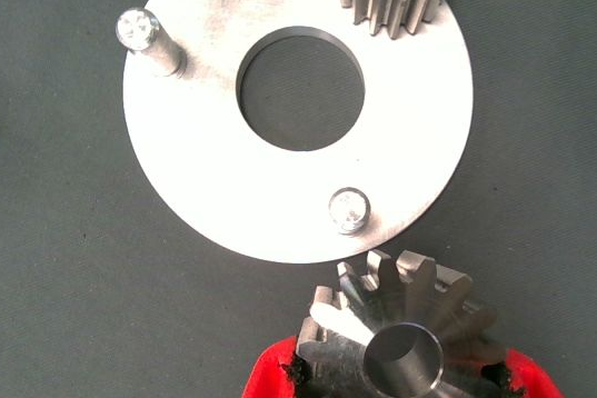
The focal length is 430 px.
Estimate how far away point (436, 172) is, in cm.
17.3
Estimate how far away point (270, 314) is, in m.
0.172
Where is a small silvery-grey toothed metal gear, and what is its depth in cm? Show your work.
Pixel: (396, 349)
Edges: (309, 384), (485, 328)
Apparent span = √((485 - 309)² + (384 - 328)²) = 185 px
Physical span ≈ 3.7 cm
Depth = focal length × physical span / apparent span = 430 × 3.7 / 185 = 8.6 cm
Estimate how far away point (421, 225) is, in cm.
17.7
